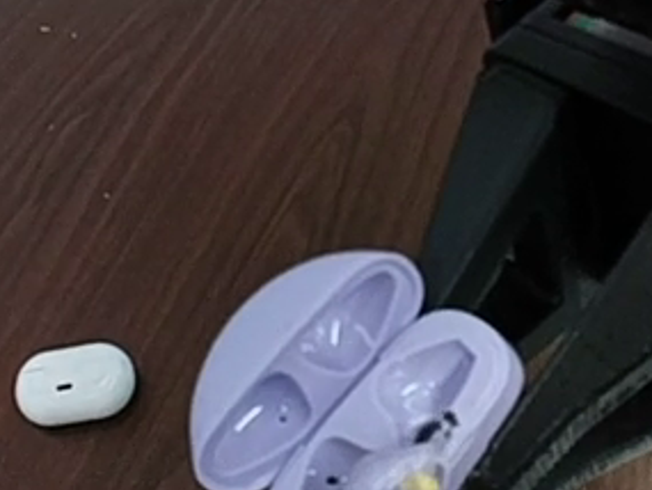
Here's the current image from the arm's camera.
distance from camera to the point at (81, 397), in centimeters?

The distance between the lens and the point at (81, 397) is 37.5 cm.

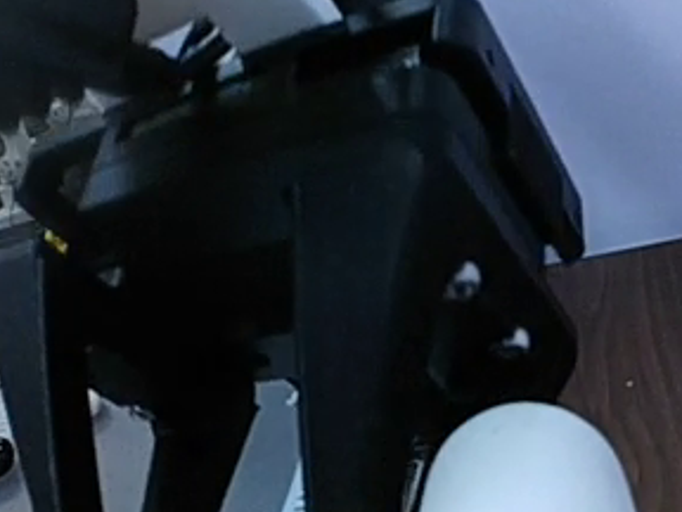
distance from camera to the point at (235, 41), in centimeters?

The distance between the lens and the point at (235, 41) is 13.0 cm.

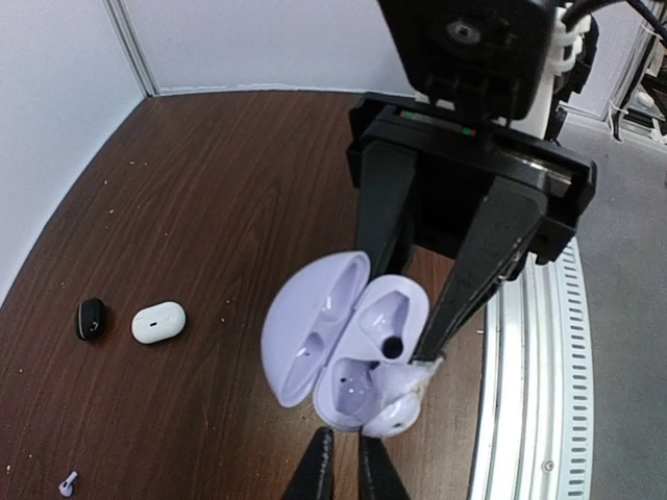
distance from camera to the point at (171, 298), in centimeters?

The distance between the lens and the point at (171, 298) is 38.0 cm.

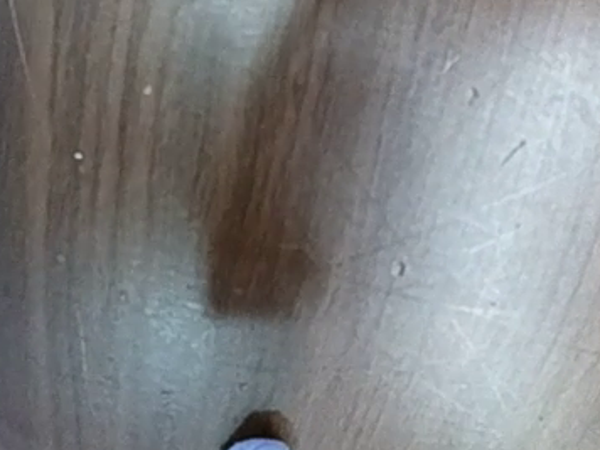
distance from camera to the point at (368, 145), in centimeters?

The distance between the lens and the point at (368, 145) is 12.3 cm.

